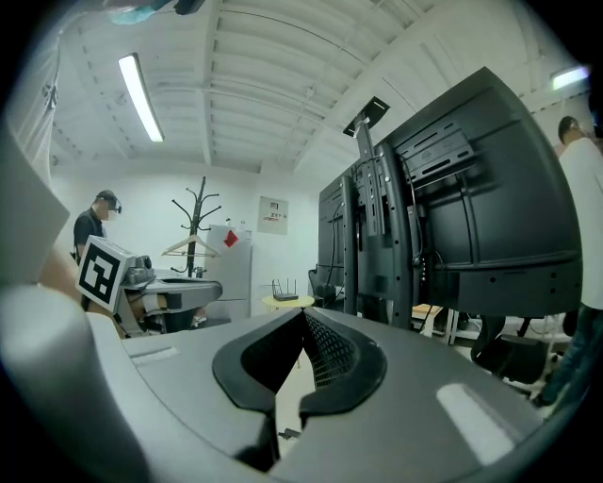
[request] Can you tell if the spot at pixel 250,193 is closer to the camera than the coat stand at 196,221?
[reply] no
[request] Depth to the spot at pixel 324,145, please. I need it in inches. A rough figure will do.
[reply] approximately 78 in
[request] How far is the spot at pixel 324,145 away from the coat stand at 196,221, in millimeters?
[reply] approximately 2056 mm
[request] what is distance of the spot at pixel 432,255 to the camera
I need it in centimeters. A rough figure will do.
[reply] approximately 32 cm
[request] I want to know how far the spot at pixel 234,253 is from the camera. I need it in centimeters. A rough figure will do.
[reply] approximately 152 cm
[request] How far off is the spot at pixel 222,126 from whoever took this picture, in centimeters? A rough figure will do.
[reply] approximately 153 cm
